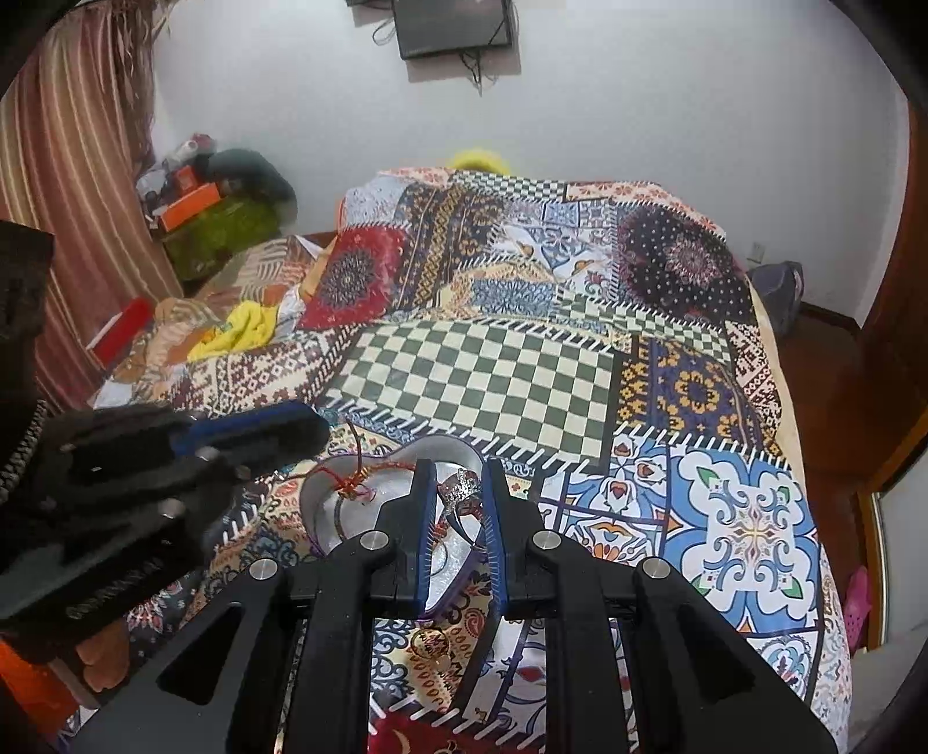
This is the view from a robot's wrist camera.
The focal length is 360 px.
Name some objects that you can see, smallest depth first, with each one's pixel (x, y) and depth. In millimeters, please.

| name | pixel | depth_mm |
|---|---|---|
| white heart-shaped tray | [453, 562] | 147 |
| patchwork bedspread | [606, 343] | 269 |
| yellow cloth | [249, 325] | 575 |
| orange box | [185, 177] | 990 |
| orange box | [205, 196] | 1073 |
| yellow cloth | [478, 159] | 1177 |

